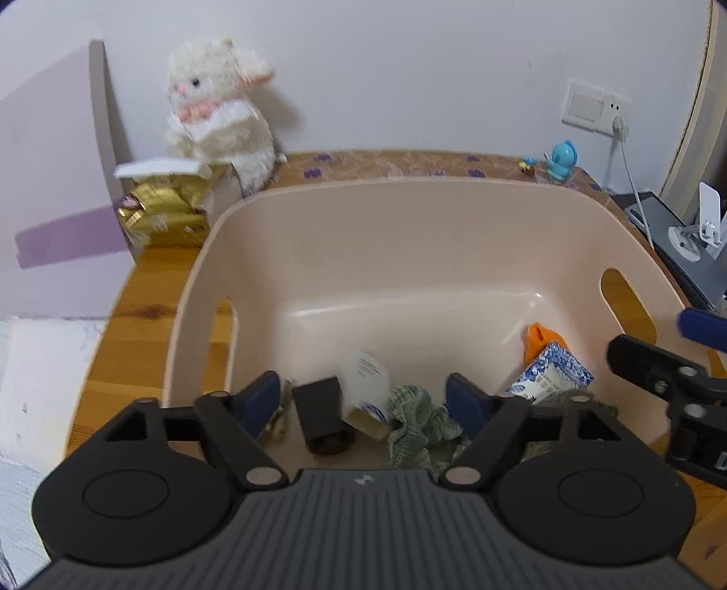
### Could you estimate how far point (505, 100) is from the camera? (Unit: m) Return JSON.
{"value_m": 0.465}

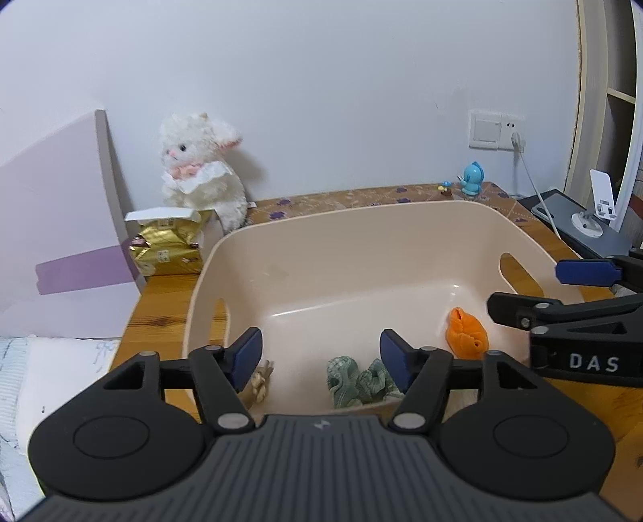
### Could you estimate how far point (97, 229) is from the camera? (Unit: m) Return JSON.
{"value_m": 0.505}

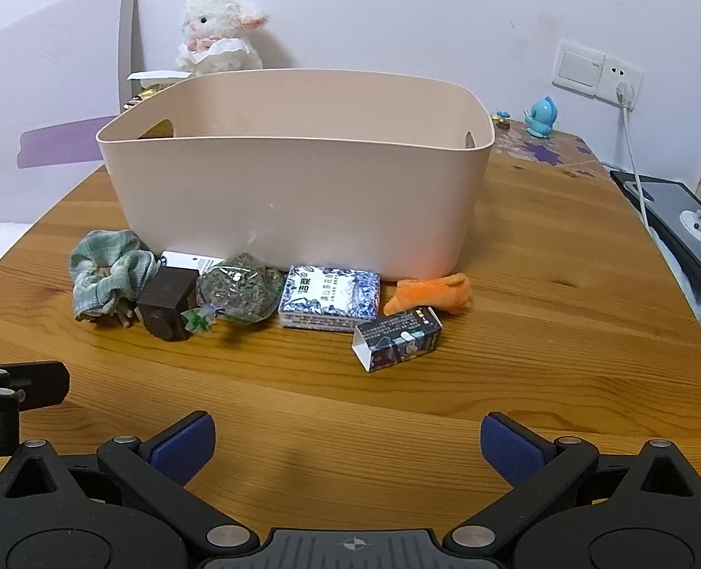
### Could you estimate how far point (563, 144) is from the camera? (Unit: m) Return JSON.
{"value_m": 0.609}

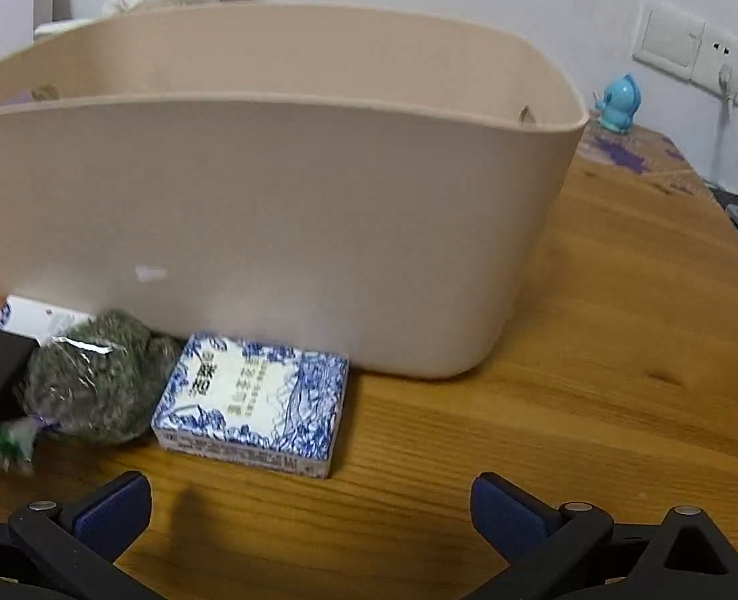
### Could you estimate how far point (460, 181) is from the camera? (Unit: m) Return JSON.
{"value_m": 0.137}

